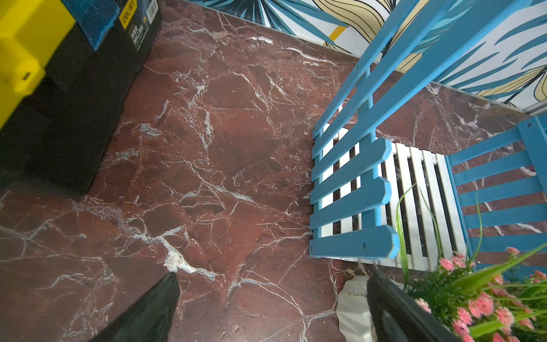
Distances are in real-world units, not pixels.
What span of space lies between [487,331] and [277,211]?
0.222m

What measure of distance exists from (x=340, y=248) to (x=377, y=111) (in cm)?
13.0

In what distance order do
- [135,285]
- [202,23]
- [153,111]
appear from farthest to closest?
[202,23]
[153,111]
[135,285]

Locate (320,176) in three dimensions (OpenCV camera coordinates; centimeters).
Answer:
(7.6, 1.0, 30.2)

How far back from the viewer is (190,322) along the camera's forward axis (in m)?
0.225

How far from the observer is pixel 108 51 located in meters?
0.230

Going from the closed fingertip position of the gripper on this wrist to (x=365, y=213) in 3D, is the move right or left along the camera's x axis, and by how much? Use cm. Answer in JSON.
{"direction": "right", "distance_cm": 8.2}

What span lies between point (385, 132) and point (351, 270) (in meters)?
0.269

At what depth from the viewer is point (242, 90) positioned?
35.4 cm

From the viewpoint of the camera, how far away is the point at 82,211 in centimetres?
23.6

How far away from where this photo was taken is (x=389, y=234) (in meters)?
0.133

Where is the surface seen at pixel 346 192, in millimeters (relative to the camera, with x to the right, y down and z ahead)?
(119, 34, 308)

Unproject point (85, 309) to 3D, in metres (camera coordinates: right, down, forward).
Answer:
(-0.204, 0.143, 0.208)

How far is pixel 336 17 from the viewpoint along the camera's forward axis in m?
0.427

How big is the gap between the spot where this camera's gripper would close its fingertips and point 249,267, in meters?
0.182

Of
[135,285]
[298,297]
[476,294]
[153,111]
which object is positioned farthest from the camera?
[153,111]

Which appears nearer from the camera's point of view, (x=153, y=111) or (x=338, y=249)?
(x=338, y=249)

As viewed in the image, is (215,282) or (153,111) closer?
(215,282)

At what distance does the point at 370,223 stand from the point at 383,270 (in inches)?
7.65

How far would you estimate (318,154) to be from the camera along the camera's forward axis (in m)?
0.321

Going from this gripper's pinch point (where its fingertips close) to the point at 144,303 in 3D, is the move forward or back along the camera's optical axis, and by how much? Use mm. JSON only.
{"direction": "back", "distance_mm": 24}

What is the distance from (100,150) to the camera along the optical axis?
0.250 metres

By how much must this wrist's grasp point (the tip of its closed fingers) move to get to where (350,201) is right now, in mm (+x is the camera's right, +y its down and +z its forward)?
(76, -22, 93)

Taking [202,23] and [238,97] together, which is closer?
[238,97]

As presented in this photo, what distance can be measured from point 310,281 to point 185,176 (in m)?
0.229

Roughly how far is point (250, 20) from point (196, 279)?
0.486 metres

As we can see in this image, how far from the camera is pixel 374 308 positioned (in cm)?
8.9
